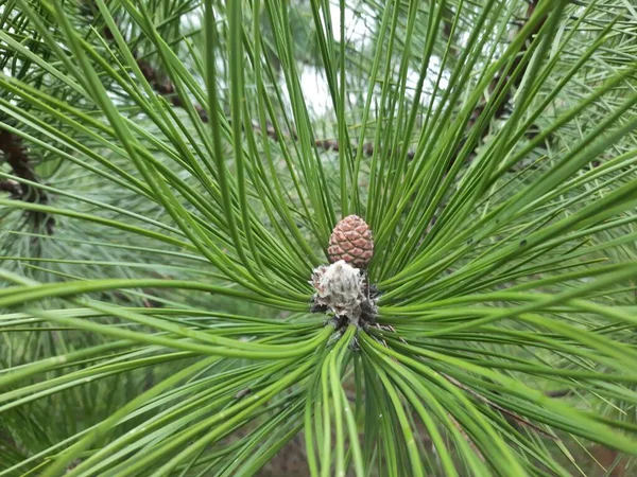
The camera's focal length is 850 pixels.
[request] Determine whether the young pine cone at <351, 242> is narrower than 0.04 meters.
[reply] yes
